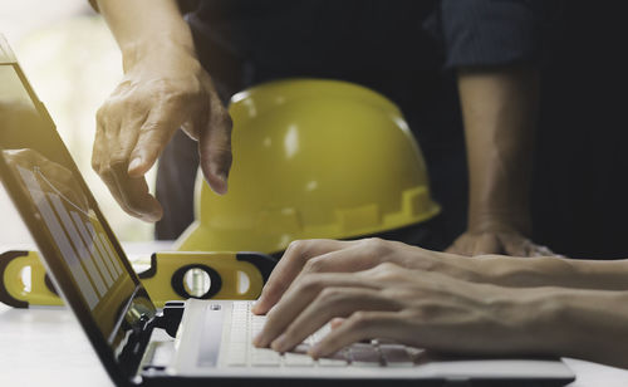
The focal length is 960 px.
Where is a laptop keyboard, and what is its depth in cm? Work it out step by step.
Position in the image: (299, 354)
Endpoints: (229, 337), (415, 362)
Size in pixels = sqrt((415 - 229)^2 + (362 - 337)^2) = 188 px
True size ≈ 13.4 cm
Depth = focal length * true size / size in pixels = 960 * 13.4 / 188 = 68.4 cm
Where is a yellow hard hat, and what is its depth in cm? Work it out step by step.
Position in the image: (313, 170)
Endpoints: (197, 200), (416, 142)
Size in pixels = sqrt((416 - 197)^2 + (200 - 142)^2) = 227 px
True size ≈ 28.1 cm
Depth = focal length * true size / size in pixels = 960 * 28.1 / 227 = 118.8 cm
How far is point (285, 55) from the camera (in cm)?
140.4
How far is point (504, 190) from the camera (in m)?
1.177
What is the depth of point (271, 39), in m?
1.367
